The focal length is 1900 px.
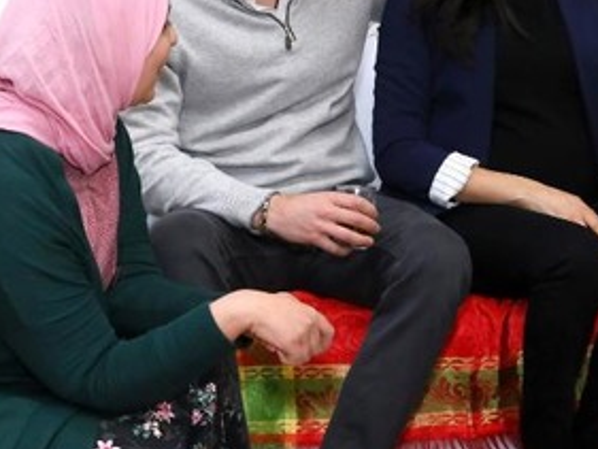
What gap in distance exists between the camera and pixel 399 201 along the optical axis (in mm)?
3302

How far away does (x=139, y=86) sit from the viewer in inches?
103

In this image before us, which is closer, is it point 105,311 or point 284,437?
point 105,311

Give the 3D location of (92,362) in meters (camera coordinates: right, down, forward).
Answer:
(-0.26, 0.18, 2.42)

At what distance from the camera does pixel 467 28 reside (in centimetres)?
333

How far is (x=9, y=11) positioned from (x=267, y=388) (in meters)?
0.91

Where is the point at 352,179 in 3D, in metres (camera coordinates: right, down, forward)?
(0.10, -0.08, 3.47)

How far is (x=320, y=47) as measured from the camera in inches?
134

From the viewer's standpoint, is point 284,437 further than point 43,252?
Yes

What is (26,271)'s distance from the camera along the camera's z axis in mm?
2381

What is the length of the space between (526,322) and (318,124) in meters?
0.58

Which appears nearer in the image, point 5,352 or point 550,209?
point 5,352

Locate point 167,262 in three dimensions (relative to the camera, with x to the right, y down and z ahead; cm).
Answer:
(-22, 6, 312)

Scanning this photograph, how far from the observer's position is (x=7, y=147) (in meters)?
2.41

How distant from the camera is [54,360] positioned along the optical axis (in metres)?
2.42

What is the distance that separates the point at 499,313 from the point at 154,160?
2.11 ft

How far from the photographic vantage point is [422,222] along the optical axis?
317cm

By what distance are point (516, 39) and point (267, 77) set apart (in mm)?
451

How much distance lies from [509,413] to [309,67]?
0.72 meters

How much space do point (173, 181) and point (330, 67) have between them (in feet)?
1.27

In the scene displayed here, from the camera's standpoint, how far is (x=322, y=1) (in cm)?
344
